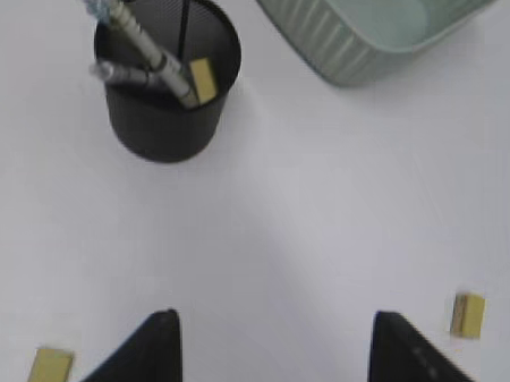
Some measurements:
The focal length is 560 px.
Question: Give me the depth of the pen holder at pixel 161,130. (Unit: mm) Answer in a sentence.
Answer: The camera is separated from the pen holder at pixel 161,130 by 343mm.

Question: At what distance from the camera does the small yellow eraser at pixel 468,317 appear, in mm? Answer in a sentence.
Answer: The small yellow eraser at pixel 468,317 lies at roughly 413mm from the camera.

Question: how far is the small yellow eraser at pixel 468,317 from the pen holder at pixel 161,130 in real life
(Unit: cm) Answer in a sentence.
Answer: A string stretched from the pen holder at pixel 161,130 to the small yellow eraser at pixel 468,317 would measure 26.0cm.

